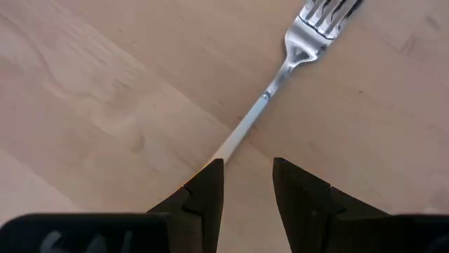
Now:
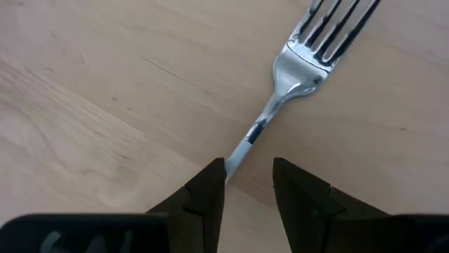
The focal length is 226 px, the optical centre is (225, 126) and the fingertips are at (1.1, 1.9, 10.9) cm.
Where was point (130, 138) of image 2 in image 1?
[132, 68]
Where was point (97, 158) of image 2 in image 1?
[95, 83]
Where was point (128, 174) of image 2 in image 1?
[128, 103]
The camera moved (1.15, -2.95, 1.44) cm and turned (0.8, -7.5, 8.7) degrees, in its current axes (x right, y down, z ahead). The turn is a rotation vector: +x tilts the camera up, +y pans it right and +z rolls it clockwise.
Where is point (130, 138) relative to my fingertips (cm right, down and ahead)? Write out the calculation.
Match in image 1: (132, 68)
Lens distortion: small
With the camera's turn undone = (132, 68) rotated by (-0.8, 7.5, -8.7) degrees = (158, 86)
Shift in y = 86 − 138 = -52 px
Pixels from centre = 86 − 126 = -40 px
Depth = (focal length × move down − pixels from centre × move ahead) / shift = (226 × (-2.95) − (-40) × 1.44) / (-52) = (-666.7 − (-57.6)) / (-52) = -609.1 / (-52) = 11.7 cm
Right of the camera = (x − centre x) × depth / focal length = (130 − 225) × 11.7 / 226 = -4.9 cm
Down from the camera = (y − centre y) × depth / focal length = (138 − 126) × 11.7 / 226 = 0.6 cm
Offset = (right, down, depth) − fingertips = (-4.9, 0.6, 11.7) − (1.1, 1.9, 10.9) = (-6.0, -1.3, 0.8) cm
Between the fingers? no
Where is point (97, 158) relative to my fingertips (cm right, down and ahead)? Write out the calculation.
Match in image 1: (95, 83)
Lens distortion: small
With the camera's turn undone = (95, 83) rotated by (-0.8, 7.5, -8.7) degrees = (128, 106)
Shift in y = 106 − 158 = -52 px
Pixels from centre = 106 − 126 = -20 px
Depth = (focal length × move down − pixels from centre × move ahead) / shift = (226 × (-2.95) − (-20) × 1.44) / (-52) = (-666.7 − (-28.8)) / (-52) = -637.9 / (-52) = 12.3 cm
Right of the camera = (x − centre x) × depth / focal length = (97 − 225) × 12.3 / 226 = -7.0 cm
Down from the camera = (y − centre y) × depth / focal length = (158 − 126) × 12.3 / 226 = 1.7 cm
Offset = (right, down, depth) − fingertips = (-7.0, 1.7, 12.3) − (1.1, 1.9, 10.9) = (-8.1, -0.2, 1.4) cm
Between the fingers? no
